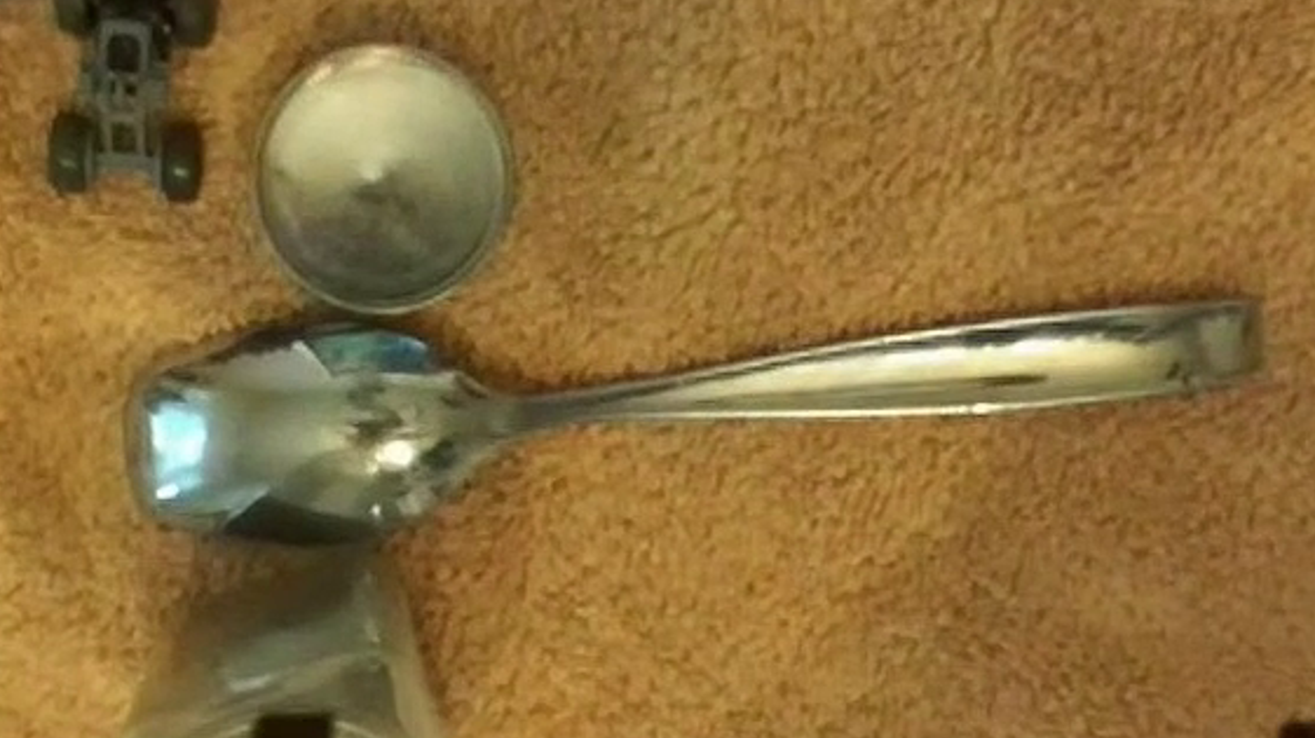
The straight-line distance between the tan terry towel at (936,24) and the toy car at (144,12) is 13.5 cm.
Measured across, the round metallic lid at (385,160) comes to 4.4 cm.
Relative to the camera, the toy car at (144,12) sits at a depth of 27.7 cm.
